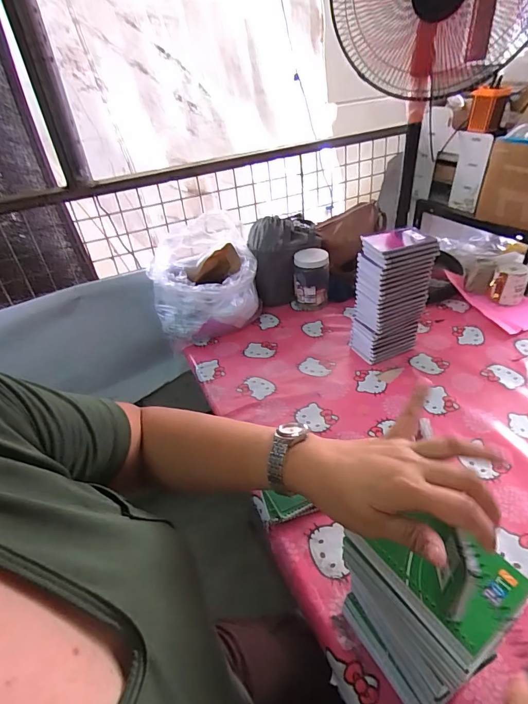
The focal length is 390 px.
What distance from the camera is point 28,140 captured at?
1.02m

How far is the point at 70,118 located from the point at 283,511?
90.1cm

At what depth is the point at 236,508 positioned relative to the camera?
1.43m

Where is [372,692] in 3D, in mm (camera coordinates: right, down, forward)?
(126, 393, 451)

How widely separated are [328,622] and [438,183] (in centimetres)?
134.5

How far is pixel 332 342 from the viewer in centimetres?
100.9

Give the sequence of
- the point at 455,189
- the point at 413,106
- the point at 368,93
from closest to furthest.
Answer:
the point at 413,106
the point at 455,189
the point at 368,93

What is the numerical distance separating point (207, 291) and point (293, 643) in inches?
29.90

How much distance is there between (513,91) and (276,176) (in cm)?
73.5

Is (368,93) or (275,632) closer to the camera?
(275,632)

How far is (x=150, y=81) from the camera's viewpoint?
1478 mm

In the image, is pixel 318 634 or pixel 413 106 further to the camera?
pixel 413 106

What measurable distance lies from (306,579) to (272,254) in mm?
789

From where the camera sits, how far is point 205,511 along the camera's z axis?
1.43 meters

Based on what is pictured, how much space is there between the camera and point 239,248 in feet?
3.56

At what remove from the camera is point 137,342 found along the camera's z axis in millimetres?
1161

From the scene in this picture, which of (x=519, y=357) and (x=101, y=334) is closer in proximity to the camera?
(x=519, y=357)

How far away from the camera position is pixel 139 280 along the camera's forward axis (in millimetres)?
1059

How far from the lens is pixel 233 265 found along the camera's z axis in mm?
1152

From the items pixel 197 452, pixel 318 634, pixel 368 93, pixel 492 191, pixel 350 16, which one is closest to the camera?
pixel 197 452

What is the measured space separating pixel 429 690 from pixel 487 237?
160.8 centimetres

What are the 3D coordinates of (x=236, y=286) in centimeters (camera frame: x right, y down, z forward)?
(-7.1, -17.1, 102.6)

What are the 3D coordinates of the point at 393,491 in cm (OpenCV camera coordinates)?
(9.2, 9.9, 27.7)
